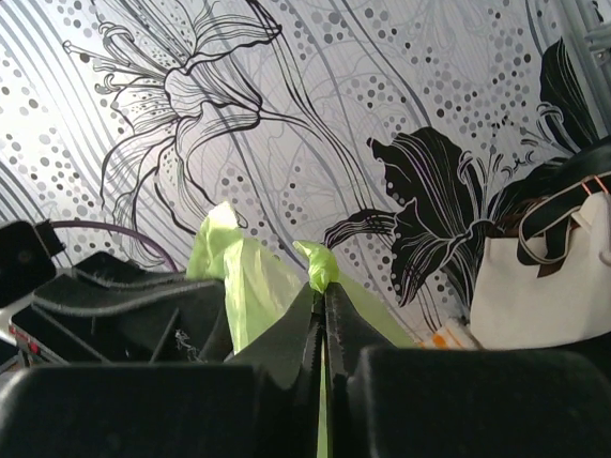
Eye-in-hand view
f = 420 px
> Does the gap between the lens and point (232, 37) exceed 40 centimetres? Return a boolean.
True
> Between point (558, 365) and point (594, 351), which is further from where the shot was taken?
Point (594, 351)
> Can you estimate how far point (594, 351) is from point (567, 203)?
22.2 centimetres
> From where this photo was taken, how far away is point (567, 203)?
62.8 centimetres
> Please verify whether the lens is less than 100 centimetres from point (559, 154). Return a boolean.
True
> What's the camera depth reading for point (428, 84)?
71.9 centimetres
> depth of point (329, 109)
71.5 centimetres
